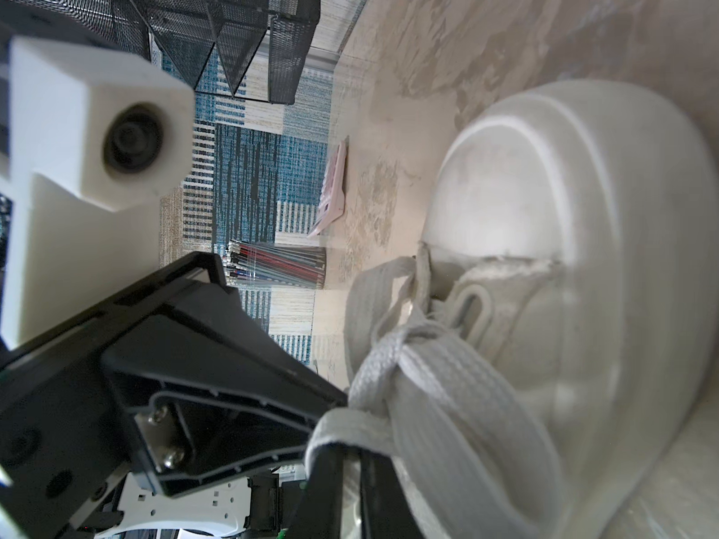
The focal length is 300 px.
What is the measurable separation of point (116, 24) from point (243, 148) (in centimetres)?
26.9

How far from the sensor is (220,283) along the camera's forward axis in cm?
15.2

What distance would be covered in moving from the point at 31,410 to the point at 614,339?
0.471ft

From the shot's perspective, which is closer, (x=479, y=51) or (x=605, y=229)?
(x=605, y=229)

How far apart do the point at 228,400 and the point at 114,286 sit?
0.060 metres

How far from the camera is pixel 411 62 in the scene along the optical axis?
264 mm

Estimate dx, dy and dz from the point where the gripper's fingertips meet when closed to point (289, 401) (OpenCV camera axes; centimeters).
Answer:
(-1.9, -1.1, 0.0)

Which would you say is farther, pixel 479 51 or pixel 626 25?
pixel 479 51

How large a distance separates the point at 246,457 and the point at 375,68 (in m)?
0.389

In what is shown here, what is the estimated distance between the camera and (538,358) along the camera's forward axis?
0.255 feet

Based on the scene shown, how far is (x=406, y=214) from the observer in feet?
0.852

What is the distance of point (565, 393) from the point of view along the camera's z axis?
0.075 metres

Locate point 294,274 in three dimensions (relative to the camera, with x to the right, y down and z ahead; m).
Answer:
(-0.127, 0.009, 0.590)

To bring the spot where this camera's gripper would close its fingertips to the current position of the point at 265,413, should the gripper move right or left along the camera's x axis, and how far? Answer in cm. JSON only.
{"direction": "left", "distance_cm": 2.7}

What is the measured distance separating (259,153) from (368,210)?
0.450m

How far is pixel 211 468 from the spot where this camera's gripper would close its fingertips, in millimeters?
57

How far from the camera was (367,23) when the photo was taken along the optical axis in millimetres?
405

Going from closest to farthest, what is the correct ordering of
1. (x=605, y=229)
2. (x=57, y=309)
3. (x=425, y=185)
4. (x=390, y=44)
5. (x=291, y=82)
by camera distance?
(x=605, y=229)
(x=57, y=309)
(x=425, y=185)
(x=390, y=44)
(x=291, y=82)

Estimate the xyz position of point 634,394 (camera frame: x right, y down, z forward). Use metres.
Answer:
(0.065, 0.028, 0.074)

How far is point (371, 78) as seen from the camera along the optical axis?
37.5 centimetres

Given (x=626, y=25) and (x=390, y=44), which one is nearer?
(x=626, y=25)

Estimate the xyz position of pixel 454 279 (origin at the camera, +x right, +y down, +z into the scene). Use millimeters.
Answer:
(32, 3, 102)

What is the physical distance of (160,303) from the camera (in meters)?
0.110

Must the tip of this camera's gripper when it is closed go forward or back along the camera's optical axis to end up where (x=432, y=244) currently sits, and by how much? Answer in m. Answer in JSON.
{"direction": "forward", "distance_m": 0.021}

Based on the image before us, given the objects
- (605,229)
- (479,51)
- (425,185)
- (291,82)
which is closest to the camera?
(605,229)

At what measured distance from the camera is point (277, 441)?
0.358 ft

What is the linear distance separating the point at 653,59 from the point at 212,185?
0.734 m
